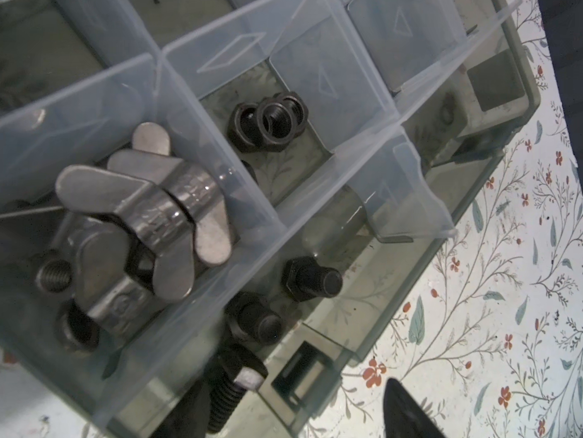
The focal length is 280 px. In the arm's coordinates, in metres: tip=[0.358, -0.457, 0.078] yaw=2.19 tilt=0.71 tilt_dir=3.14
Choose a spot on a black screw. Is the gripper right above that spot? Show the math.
Black screw: pixel (243, 375)
Spot straight below the gripper: (256, 364)
Gap right in the picture ~ -0.007 m
Gap up in the picture ~ -0.003 m
Picture right, in the arm's axes = (cos(yaw), sin(yaw)) = (cos(2.19), sin(2.19)) = (-0.580, 0.814)
Picture up, in the arm's axes = (-sin(yaw), cos(yaw)) = (-0.814, -0.580)
Move = gap right * picture right + gap up * picture up = -0.007 * (-0.580, 0.814) + (-0.003) * (-0.814, -0.580) = (0.007, -0.004) m
Goal = tip + move = (0.358, -0.457) + (0.007, -0.004) = (0.365, -0.461) m
Distance to move = sqrt(0.007**2 + (-0.004)**2) = 0.008 m
Lined up (within 0.02 m)? 0.008 < 0.02, so yes
